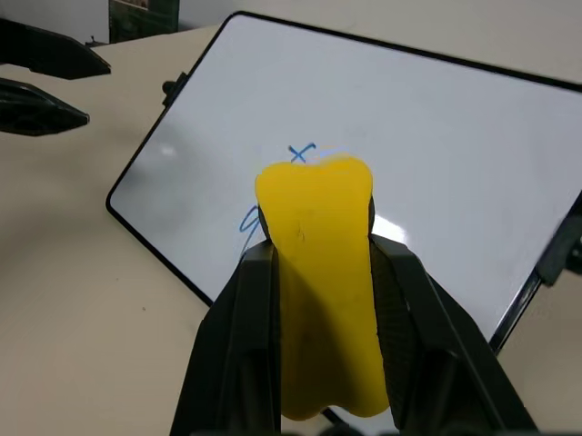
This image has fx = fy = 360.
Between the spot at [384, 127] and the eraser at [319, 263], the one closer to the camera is the eraser at [319, 263].
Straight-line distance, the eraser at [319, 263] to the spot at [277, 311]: 20 mm.
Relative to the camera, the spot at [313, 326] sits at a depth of 88 mm.
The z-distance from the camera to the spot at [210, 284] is 222 mm.
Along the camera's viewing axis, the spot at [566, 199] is 157 mm out.
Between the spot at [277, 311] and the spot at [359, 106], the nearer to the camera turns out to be the spot at [277, 311].
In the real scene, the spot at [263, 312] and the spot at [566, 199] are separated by 159 mm, point to point.
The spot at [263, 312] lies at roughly 66 mm from the camera.
